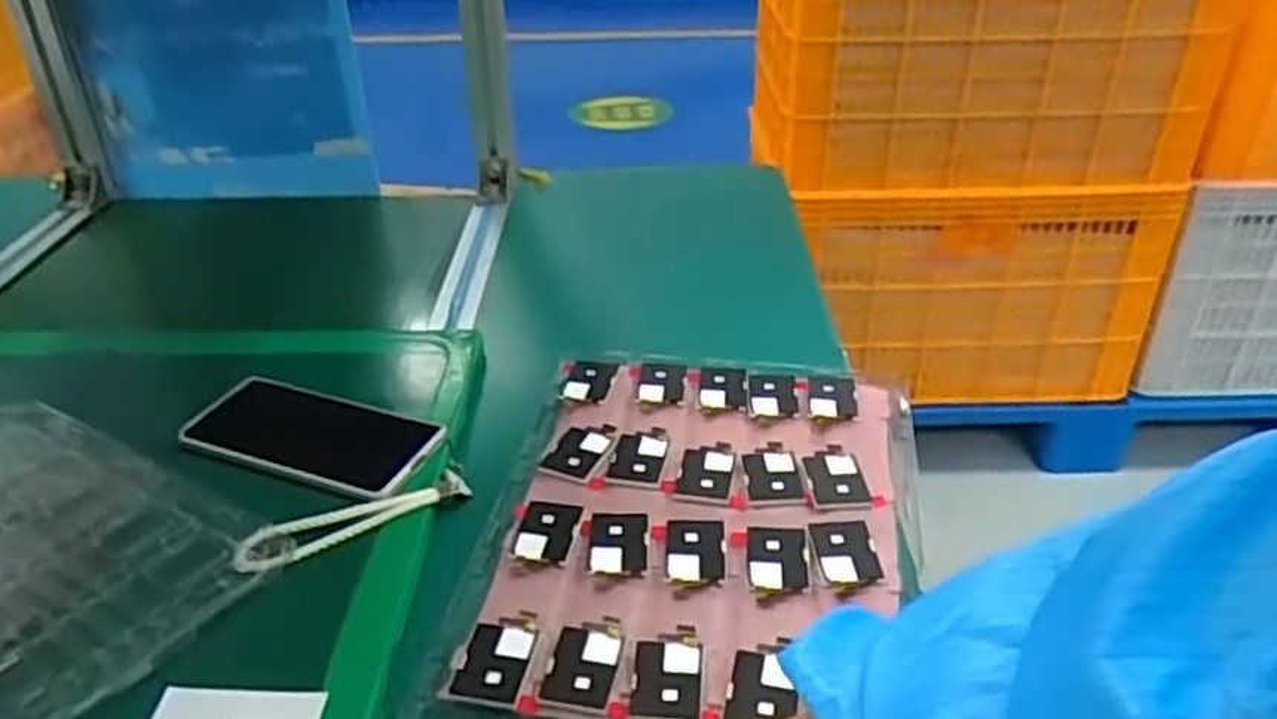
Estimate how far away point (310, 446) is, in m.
0.608
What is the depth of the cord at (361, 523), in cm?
56.2
